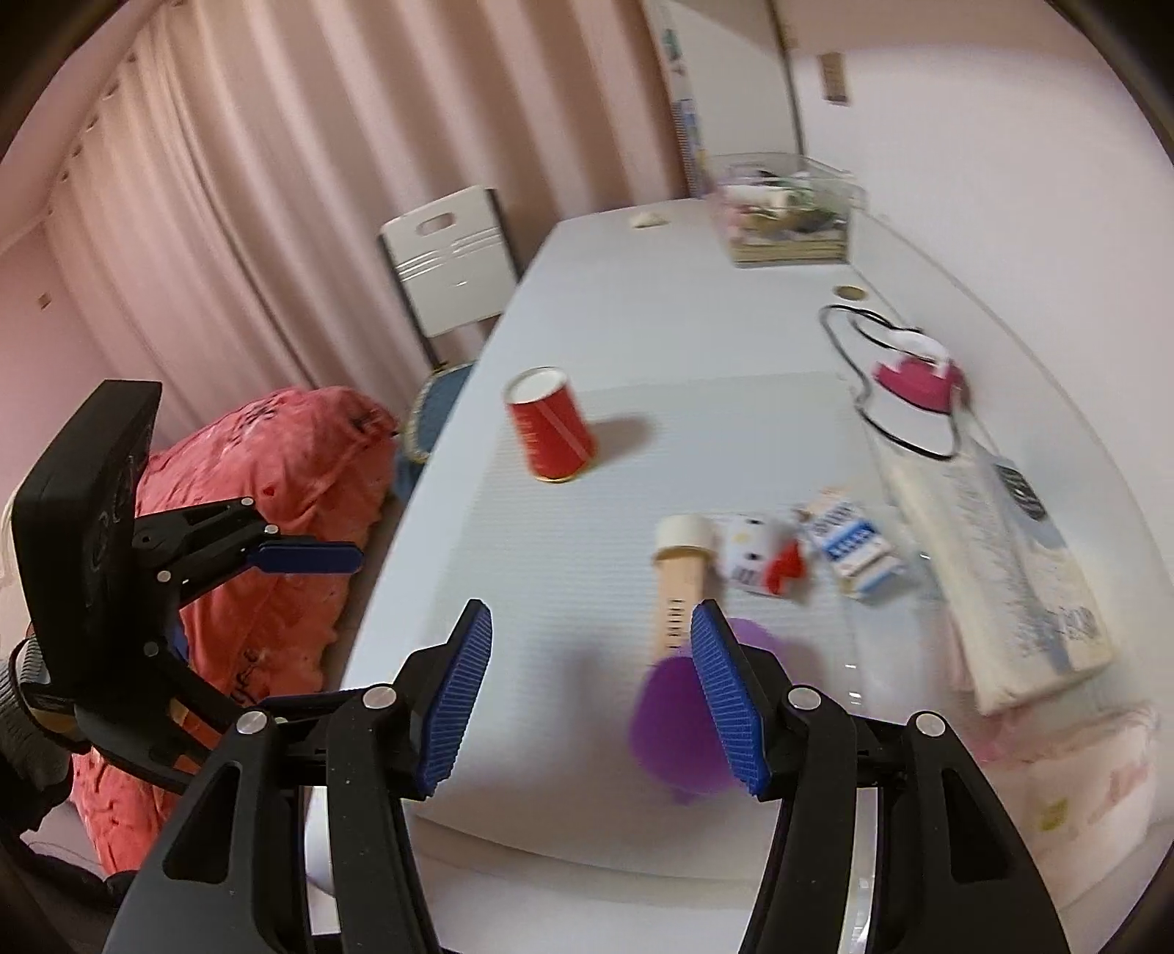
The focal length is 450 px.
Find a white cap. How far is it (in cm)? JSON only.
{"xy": [685, 536], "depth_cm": 27.8}
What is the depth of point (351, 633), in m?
1.23
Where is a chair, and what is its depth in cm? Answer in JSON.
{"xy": [447, 265], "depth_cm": 109.1}
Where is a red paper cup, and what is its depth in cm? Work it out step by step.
Location: (551, 425)
Edges: (524, 373), (573, 478)
Size in pixels = √((573 − 524)² + (478 − 373)²) = 116 px
Actual size ≈ 10.0 cm
Distance from the camera = focal length × actual size / size in pixels = 450 × 10.0 / 116 = 38.8 cm
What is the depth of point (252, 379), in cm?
163.1
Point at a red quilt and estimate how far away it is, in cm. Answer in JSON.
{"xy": [271, 478], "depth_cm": 102.4}
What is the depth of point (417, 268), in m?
1.09
